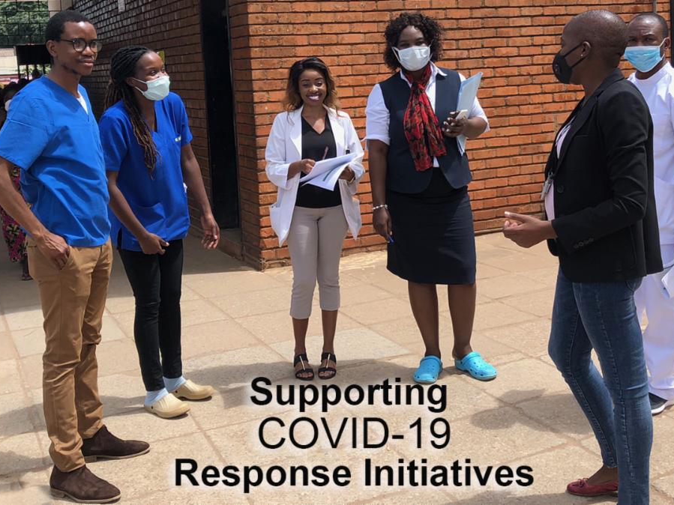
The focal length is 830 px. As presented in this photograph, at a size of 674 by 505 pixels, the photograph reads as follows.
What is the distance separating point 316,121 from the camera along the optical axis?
4883 millimetres

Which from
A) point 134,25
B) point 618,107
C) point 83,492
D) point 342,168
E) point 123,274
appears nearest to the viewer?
point 618,107

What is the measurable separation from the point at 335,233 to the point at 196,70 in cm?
469

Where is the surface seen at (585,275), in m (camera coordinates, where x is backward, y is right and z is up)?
(-2.93, 0.88, -0.08)

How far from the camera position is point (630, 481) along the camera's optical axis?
9.78ft

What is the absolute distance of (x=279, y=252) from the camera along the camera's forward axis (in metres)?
7.79

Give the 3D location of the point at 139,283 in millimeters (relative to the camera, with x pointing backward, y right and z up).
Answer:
(-4308, -1016, -160)

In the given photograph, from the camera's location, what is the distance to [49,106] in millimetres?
3407

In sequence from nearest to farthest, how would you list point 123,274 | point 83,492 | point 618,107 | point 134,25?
point 618,107 < point 83,492 < point 123,274 < point 134,25

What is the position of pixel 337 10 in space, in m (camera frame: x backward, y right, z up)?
(-7.69, 0.01, 2.24)

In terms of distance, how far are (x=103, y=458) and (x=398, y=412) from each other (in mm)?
1492

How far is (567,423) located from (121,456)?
218 centimetres

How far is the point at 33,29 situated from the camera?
116ft

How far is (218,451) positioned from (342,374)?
45.4 inches

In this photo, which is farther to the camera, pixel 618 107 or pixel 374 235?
pixel 374 235

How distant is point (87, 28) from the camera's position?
358 cm

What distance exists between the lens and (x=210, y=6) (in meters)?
8.51

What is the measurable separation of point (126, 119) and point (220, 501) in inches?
75.9

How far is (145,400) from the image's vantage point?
4649 millimetres

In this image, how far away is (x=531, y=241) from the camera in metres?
2.92

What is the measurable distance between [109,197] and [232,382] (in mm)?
1443

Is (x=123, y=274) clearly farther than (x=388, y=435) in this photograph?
Yes
